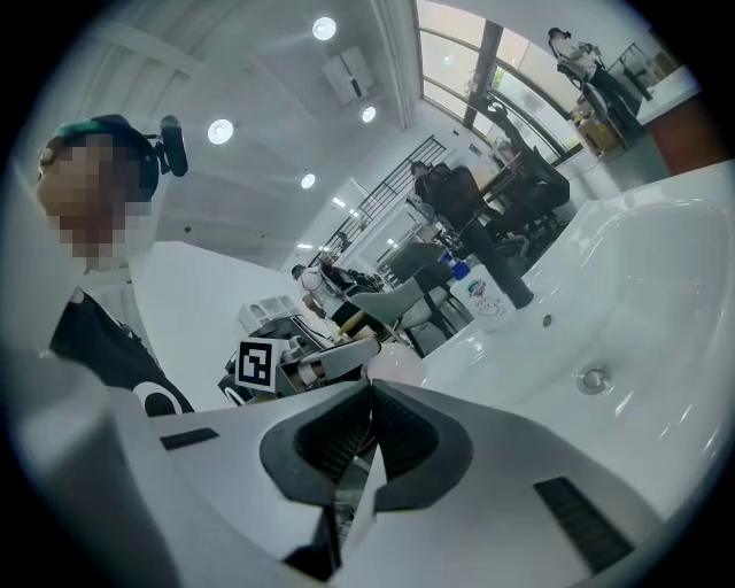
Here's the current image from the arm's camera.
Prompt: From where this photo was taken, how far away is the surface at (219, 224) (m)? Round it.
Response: 4.1

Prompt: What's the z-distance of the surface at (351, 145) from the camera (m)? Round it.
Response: 4.9

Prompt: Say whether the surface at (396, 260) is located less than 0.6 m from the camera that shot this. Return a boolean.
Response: false

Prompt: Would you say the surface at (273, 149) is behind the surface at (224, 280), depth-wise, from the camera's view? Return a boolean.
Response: true

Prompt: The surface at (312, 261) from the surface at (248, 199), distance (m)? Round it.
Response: 3.1

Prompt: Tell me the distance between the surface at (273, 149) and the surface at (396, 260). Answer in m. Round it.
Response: 5.6

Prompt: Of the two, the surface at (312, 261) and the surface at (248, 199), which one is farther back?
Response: surface at (312, 261)

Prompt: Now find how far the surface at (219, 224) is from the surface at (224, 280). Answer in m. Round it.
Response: 3.4

